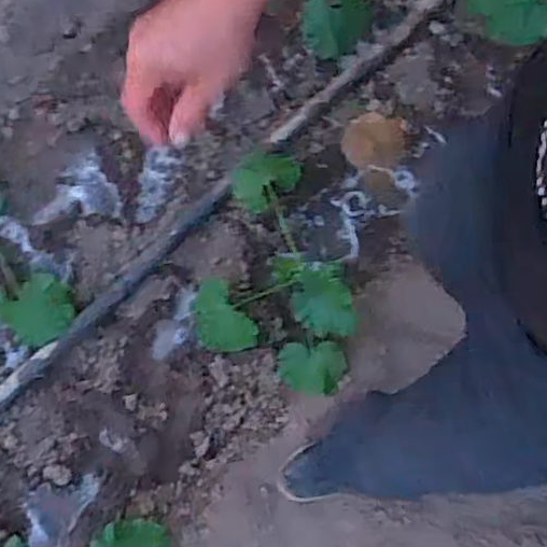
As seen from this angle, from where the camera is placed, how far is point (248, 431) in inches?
50.87

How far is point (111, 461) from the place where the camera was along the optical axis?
1280mm

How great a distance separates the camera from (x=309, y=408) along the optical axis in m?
1.252

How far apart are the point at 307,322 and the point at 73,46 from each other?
792 mm

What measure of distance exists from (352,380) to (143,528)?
48.8 cm

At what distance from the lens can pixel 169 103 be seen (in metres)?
0.498

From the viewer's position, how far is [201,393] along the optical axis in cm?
132.2

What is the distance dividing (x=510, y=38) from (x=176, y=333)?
1.008 meters

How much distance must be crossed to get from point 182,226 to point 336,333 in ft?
1.352

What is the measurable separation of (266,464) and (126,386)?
1.081 ft

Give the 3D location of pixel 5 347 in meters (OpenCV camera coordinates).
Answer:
(-0.548, 0.152, 1.321)

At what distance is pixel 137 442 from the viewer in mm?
1295

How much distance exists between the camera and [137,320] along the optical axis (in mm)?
1336

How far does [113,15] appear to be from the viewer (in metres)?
1.431

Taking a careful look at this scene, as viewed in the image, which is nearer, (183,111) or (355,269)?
(183,111)

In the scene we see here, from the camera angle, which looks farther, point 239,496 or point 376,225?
point 376,225

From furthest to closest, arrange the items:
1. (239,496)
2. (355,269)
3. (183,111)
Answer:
(355,269), (239,496), (183,111)

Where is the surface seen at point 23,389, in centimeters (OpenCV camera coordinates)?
(-50.5, 23.4, 130.0)

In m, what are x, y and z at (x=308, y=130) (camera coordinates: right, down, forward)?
(0.077, -0.315, 1.430)

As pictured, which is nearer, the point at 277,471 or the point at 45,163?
the point at 277,471

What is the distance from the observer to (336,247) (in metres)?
1.396

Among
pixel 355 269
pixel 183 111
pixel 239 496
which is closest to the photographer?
pixel 183 111

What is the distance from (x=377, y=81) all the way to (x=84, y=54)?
2.139ft
